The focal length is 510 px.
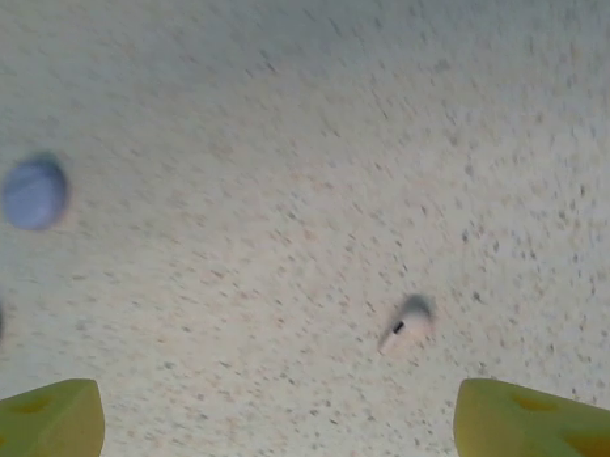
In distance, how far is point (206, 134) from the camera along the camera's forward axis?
0.330 m

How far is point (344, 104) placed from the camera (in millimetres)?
305

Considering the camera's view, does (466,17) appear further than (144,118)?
No

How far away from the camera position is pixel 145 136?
1.124 feet

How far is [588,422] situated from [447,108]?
237mm

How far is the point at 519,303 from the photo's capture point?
0.270 metres

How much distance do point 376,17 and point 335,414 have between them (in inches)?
9.11

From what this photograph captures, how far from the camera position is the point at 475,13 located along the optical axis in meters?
0.289

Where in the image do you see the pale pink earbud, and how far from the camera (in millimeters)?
[409,322], 274 millimeters

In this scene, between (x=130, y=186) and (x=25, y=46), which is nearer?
(x=130, y=186)

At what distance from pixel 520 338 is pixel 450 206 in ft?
0.249

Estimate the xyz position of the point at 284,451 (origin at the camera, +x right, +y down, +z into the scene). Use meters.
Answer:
(-0.012, 0.128, 0.297)

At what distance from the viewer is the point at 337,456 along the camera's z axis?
0.945 feet

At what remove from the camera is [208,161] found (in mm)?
327

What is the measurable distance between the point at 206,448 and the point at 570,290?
22.3cm

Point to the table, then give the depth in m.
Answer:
(282,53), 0.320 m

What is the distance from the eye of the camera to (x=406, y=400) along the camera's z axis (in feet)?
0.921

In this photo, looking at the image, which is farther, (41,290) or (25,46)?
(25,46)

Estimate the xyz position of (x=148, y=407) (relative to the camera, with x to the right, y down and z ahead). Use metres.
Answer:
(-0.100, 0.115, 0.323)
